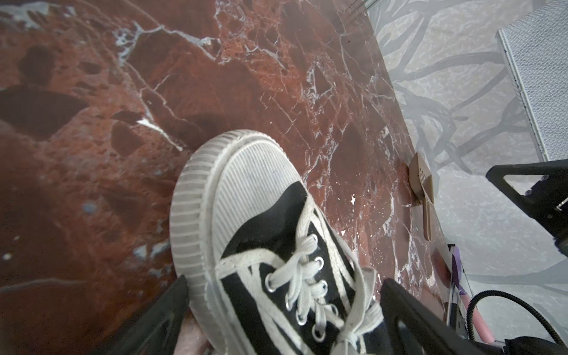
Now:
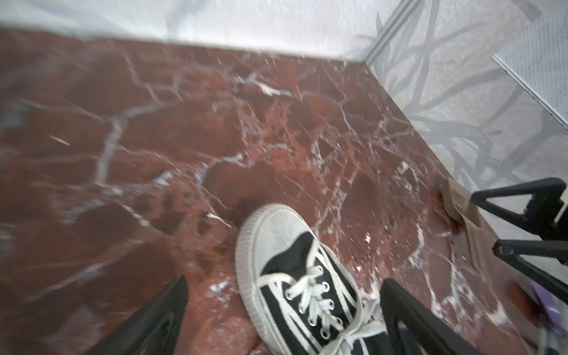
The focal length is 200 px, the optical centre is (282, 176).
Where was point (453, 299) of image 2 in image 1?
[408, 266]
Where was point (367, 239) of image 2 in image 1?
[352, 200]
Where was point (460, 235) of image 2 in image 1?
[416, 208]
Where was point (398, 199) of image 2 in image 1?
[379, 163]
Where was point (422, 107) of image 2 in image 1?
[405, 76]
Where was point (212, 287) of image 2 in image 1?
[138, 250]
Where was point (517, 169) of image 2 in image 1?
[467, 156]
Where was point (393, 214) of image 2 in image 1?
[374, 178]
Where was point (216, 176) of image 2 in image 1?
[159, 55]
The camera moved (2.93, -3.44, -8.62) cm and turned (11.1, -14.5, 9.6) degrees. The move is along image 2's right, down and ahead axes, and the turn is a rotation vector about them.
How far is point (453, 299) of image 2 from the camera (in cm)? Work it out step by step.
Match in image 1: (408, 266)
Lens distortion: small, but non-square pixels can throw off triangulation
Depth by eye ≈ 32.5 cm
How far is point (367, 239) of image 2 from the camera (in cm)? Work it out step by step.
Match in image 1: (352, 200)
Lens distortion: small
Without the rotation = (352, 200) rotated by (-11.1, 14.5, -9.6) degrees = (428, 228)
Parallax in x = 428 - 367 = 61 px
Pixels from centre = 428 - 282 = 146 px
Depth = (focal length · move right - pixels from centre · move ahead) / parallax = (200 · 2.93 - 146 · (-8.62)) / 61 = (586 - (-1258.52)) / 61 = 1844.52 / 61 = 30.2 cm
